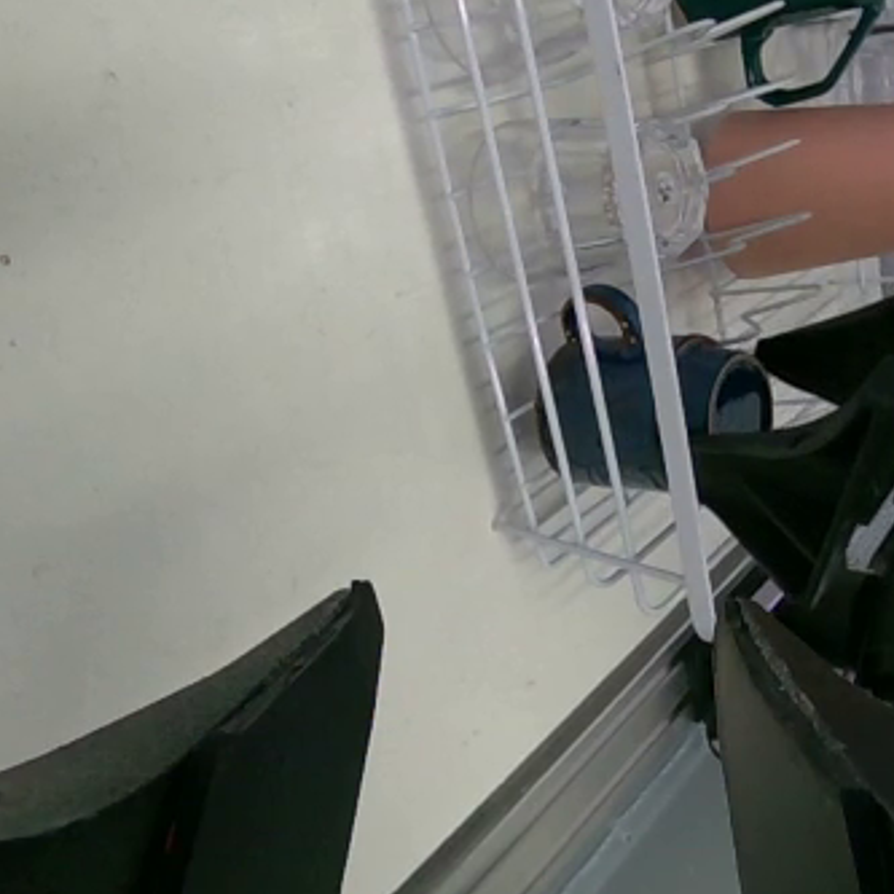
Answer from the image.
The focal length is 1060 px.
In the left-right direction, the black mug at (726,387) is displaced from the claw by 5.6 centimeters to the right.
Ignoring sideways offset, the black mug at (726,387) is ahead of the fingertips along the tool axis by 20.5 centimeters.
